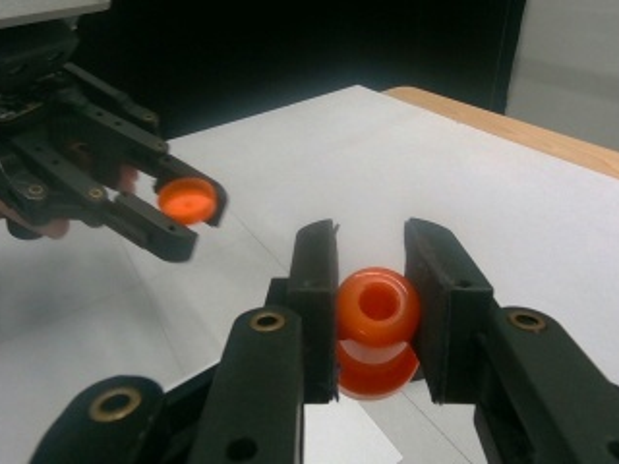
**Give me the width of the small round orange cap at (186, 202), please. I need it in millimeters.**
28 mm

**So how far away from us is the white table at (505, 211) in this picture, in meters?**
0.349 m

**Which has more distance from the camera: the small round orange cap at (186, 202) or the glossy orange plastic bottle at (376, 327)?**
The small round orange cap

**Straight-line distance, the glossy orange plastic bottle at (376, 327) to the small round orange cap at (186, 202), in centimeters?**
14.0 cm

